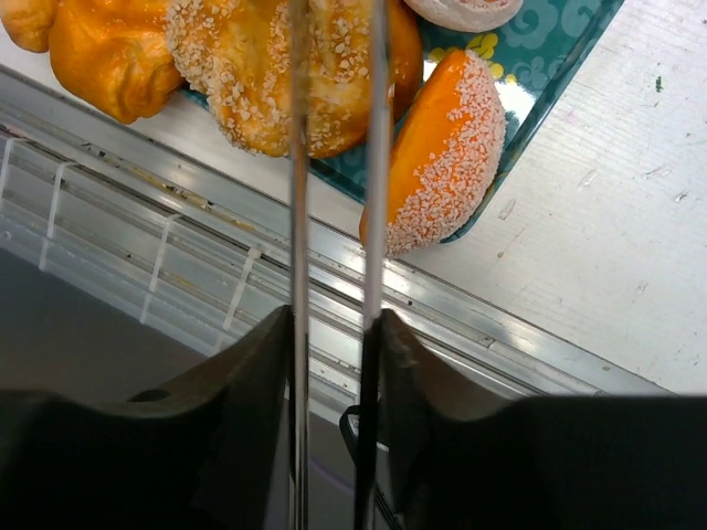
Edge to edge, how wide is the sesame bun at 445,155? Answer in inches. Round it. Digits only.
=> 2
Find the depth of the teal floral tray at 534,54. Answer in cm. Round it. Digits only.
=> 24
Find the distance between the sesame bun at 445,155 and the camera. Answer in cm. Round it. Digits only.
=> 21
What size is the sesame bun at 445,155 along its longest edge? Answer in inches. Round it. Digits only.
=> 4
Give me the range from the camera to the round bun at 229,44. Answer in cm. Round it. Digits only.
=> 20
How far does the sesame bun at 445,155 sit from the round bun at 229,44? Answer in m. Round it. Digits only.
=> 0.11
